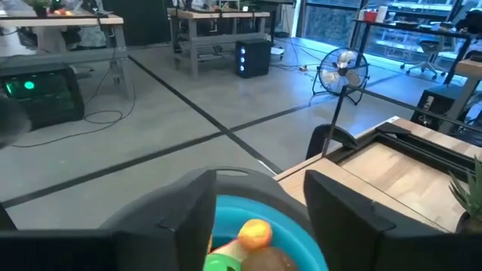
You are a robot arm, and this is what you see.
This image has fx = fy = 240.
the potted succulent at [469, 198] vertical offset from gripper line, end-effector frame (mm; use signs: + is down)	115
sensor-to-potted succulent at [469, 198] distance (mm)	295
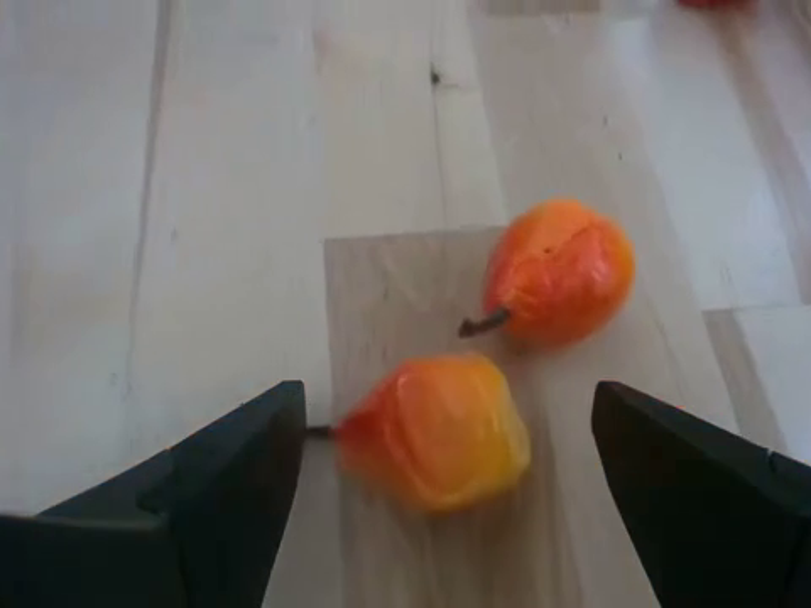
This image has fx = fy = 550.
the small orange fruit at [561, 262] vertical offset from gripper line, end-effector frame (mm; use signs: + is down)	-28
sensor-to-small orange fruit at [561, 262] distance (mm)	106
